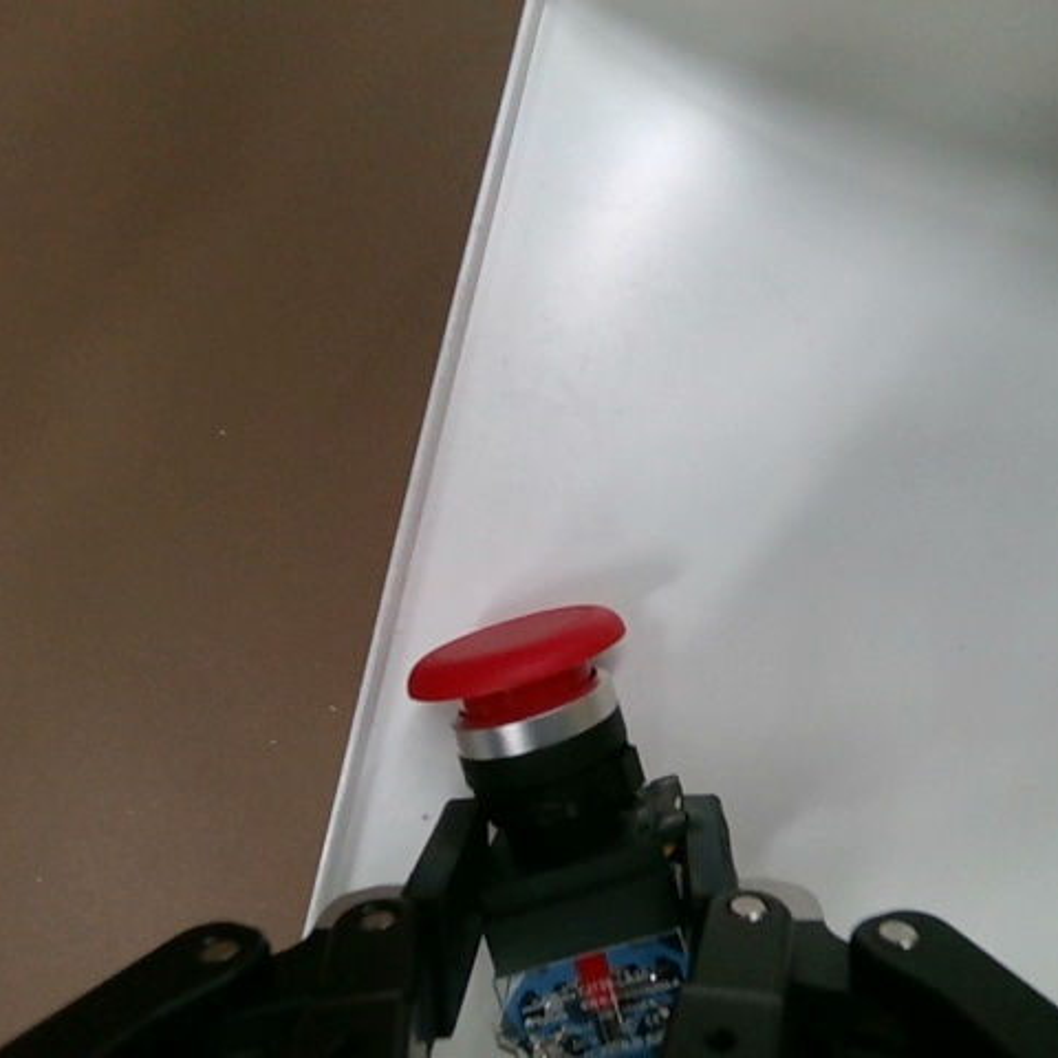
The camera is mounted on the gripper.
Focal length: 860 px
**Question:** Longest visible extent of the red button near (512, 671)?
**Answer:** 3.6 cm.

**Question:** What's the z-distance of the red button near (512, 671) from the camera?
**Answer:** The camera is 14.0 cm from the red button near (512, 671).

